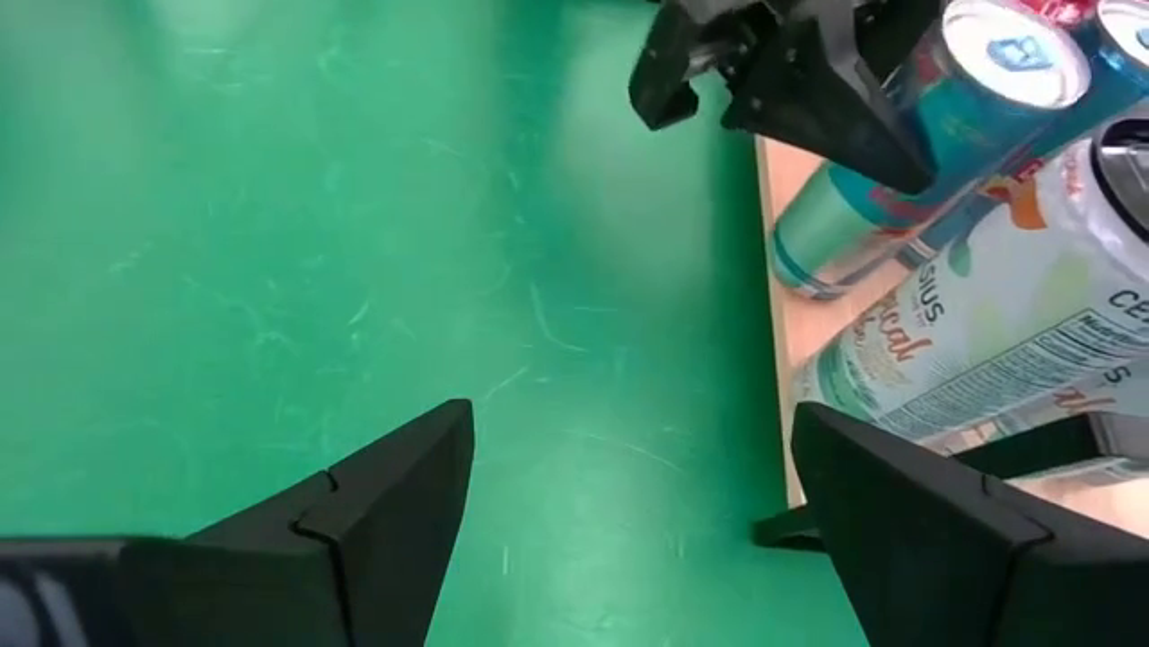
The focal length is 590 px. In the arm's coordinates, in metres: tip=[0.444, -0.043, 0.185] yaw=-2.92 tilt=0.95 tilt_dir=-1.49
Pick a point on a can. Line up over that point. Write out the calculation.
Can: at (995, 70)
Where the gripper would land: (523, 588)
Gap right in the image ≈ 0.131 m
Gap up in the image ≈ 0.137 m
Image right, in the arm's axes = (cos(yaw), sin(yaw)) = (cos(-2.92), sin(-2.92)) = (-0.976, -0.220)
Image up, in the arm's axes = (-sin(yaw), cos(yaw)) = (0.220, -0.976)
Move = gap right × image right + gap up × image up = 0.131 × (-0.976, -0.220) + 0.137 × (0.220, -0.976) = (-0.098, -0.163) m
Goal = tip + move = (0.444, -0.043) + (-0.098, -0.163) = (0.346, -0.206) m
Distance to move = √((-0.098)² + (-0.163)²) = 0.190 m
Lined up before the move (within 0.02 m)? 0.190 ≥ 0.02, so no
